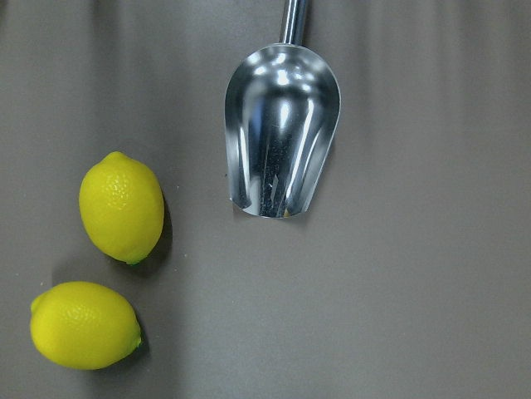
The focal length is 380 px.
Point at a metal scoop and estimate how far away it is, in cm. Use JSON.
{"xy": [283, 100], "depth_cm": 32.5}
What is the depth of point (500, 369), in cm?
37.5
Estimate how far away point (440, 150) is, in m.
0.367
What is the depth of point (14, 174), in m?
0.356
